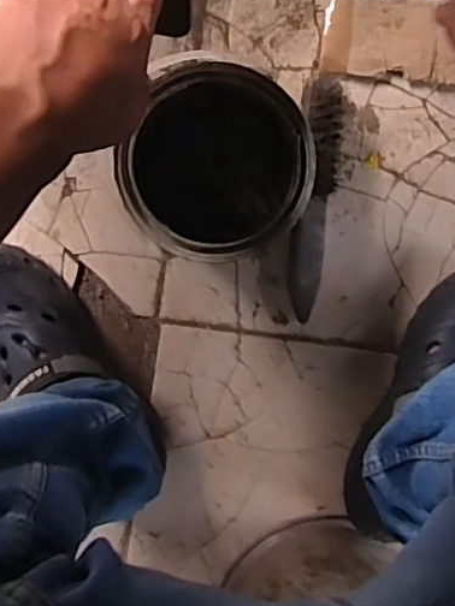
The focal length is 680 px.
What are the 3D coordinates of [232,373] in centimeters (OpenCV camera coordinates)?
(0.6, 6.8, 68.9)

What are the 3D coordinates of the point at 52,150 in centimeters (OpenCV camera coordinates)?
(-8.4, -7.4, 33.0)

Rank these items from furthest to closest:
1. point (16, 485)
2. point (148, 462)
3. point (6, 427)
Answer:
1. point (148, 462)
2. point (6, 427)
3. point (16, 485)

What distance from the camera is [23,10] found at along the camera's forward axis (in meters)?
0.34

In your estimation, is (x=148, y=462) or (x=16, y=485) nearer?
(x=16, y=485)

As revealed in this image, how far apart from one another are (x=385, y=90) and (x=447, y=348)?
10.26 inches

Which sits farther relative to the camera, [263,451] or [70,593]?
[263,451]

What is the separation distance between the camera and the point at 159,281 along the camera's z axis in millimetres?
676

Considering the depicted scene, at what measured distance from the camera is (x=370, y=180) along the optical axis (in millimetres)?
663

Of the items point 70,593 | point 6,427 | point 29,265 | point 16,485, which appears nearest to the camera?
point 70,593

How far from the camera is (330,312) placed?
2.242 ft

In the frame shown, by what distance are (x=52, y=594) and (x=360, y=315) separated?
43.0 centimetres

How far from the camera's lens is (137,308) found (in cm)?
68.3

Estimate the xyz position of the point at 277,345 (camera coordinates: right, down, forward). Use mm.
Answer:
(51, 42, 685)

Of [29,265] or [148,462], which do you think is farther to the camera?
[29,265]

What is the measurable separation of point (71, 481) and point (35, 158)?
238mm

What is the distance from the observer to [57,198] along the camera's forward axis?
66.6 centimetres

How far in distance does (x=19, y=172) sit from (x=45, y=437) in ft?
0.73

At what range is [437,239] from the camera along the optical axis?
677 mm

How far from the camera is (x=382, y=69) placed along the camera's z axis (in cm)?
64.2

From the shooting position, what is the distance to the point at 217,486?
2.313ft

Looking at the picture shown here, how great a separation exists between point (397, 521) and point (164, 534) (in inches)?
9.62

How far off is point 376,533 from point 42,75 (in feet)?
1.71
